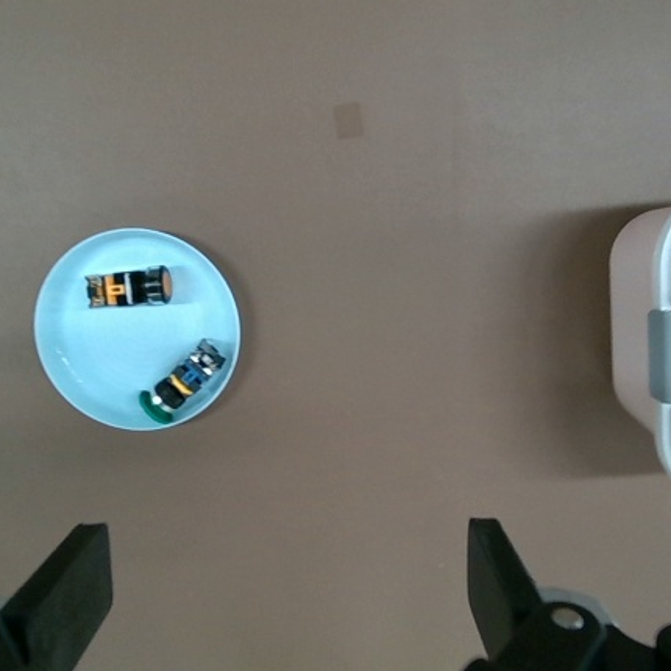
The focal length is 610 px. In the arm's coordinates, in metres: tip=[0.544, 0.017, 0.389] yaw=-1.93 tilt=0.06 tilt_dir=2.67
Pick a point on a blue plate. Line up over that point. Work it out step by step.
Blue plate: pixel (131, 350)
Spot straight below the gripper: (322, 308)
Offset right in the picture: about -0.179 m
Offset up in the picture: about -0.035 m
Picture right, in the arm's axes = (cos(yaw), sin(yaw)) = (cos(-1.93), sin(-1.93)) = (-0.352, -0.936)
Picture up, in the arm's axes = (-sin(yaw), cos(yaw)) = (0.936, -0.352)
Move = offset right * picture right + offset up * picture up = -0.179 * (-0.352, -0.936) + (-0.035) * (0.936, -0.352) = (0.030, 0.180) m
Target = tip + move = (0.544, 0.017) + (0.030, 0.180) = (0.574, 0.197) m
Distance to move = sqrt(0.030^2 + 0.180^2) = 0.182 m
Lined up before moving (within 0.02 m)? 0.182 >= 0.02, so no
